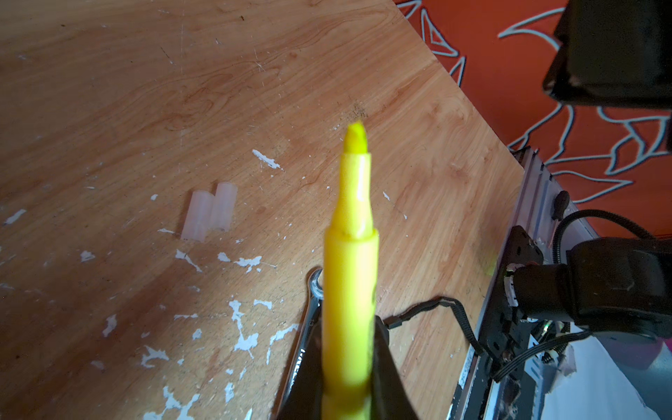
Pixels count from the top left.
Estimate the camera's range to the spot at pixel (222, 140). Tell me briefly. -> Around 21.4 centimeters.
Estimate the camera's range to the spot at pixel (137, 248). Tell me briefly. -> Around 16.6 centimeters.
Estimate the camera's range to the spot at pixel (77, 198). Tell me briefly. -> Around 16.0 centimeters.
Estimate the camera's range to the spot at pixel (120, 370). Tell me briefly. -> Around 14.6 centimeters.
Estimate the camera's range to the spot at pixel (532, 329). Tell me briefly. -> Around 32.7 centimeters.
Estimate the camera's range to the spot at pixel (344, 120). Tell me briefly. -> Around 28.6 centimeters.
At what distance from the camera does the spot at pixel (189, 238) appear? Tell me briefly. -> Estimated at 17.4 centimeters.
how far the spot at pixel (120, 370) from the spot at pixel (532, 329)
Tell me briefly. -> ~44.5 centimeters
